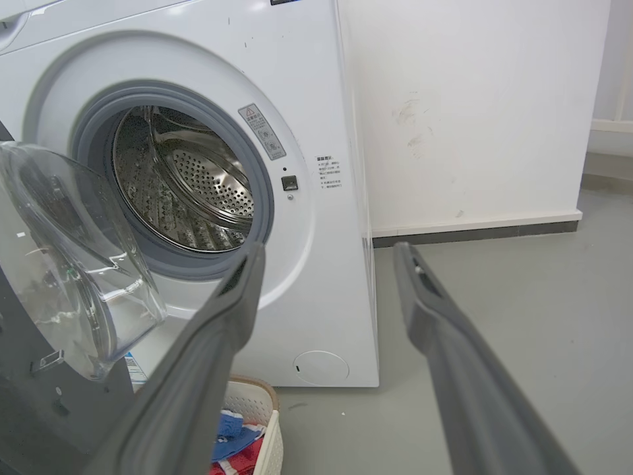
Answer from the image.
How far does the camera sit from the point at [452, 364]? Tell me briefly.
Answer: Somewhere near 7.0 cm.
Tell me the distance between the point at [28, 264] and the point at [510, 217]. Tell me briefly.
Answer: ~117.3 cm
Is the point at [28, 264] more in the foreground than the point at [259, 123]?
Answer: Yes.
distance camera the point at [423, 205]
Tell me briefly.
Answer: Somewhere near 106.5 cm.
How far away from the viewer does the point at [510, 217] sit? Tell me briefly.
Answer: That's 104.7 cm.
What's the range from the camera to the point at [72, 106]? Tell me briefly.
Answer: Somewhere near 46.8 cm.
What's the depth of the point at [628, 219] in this frame? Tell me briefly.
Answer: It's about 104.1 cm away.
